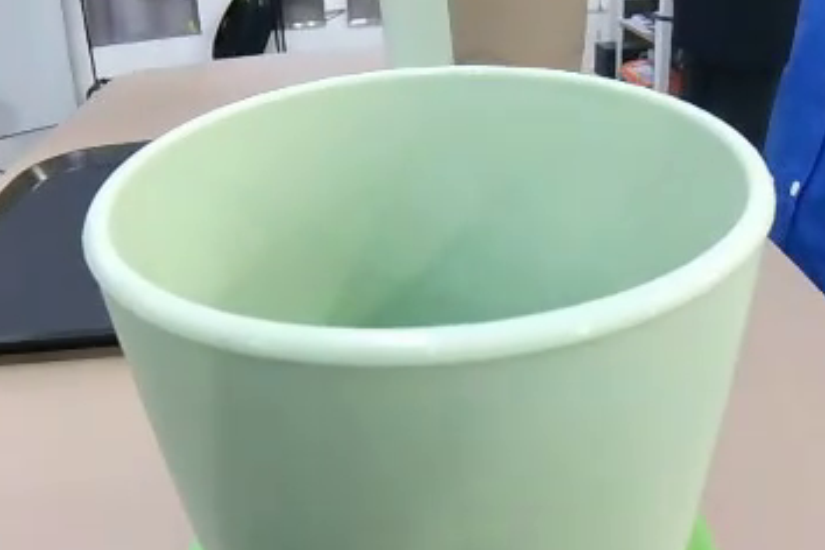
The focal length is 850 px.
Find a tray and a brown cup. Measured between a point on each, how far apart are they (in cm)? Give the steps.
Tray: at (8, 290), depth ≈ 48.2 cm
Brown cup: at (516, 12), depth ≈ 44.5 cm
Difference across the image ≈ 34.6 cm
Depth difference = 48.2 − 44.5 = 3.7 cm
Straight-line distance = √(difference across the image² + depth difference²) = √(34.6² + 3.7²) = 34.8 cm
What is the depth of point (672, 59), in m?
2.845
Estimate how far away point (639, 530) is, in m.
0.086
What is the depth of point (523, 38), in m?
0.454
